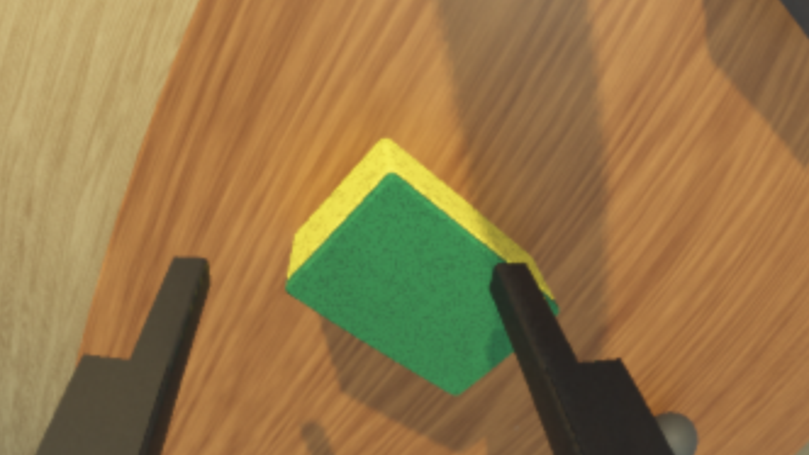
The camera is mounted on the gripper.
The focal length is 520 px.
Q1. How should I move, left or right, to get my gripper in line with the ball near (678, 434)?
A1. Confirmed: right.

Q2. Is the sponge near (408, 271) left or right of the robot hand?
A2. Right, that's it.

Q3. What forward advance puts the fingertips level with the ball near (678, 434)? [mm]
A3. Still 18 mm.

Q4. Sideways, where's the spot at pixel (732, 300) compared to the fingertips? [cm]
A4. It's 21.6 cm right.

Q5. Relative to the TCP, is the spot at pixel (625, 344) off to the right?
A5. Yep.

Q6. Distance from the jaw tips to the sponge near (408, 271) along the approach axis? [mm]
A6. It's 17 mm.

